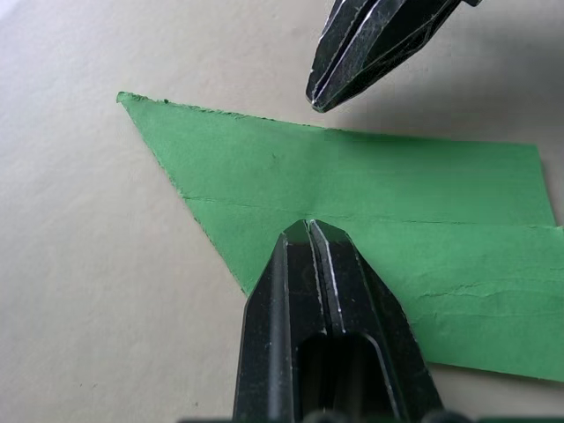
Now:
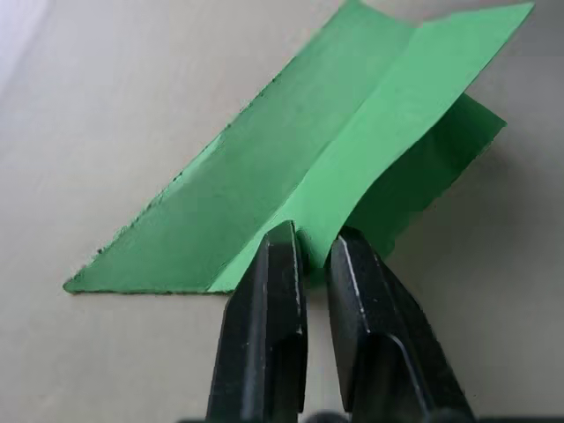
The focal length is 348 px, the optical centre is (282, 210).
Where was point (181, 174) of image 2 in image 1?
moved
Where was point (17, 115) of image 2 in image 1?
out of view
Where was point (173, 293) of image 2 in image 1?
moved
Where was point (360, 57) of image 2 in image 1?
hidden
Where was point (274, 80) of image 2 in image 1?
moved
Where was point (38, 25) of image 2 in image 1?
out of view
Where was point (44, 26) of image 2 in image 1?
out of view
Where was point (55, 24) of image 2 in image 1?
out of view
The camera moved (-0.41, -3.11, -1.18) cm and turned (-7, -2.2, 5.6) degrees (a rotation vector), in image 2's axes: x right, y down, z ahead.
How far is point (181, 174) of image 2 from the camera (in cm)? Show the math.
Match in image 1: it moved, so can't triangulate
Depth by eye ~ 13.7 cm
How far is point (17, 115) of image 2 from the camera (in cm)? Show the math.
Match in image 1: out of view, so can't triangulate
Depth by eye ~ 16.3 cm
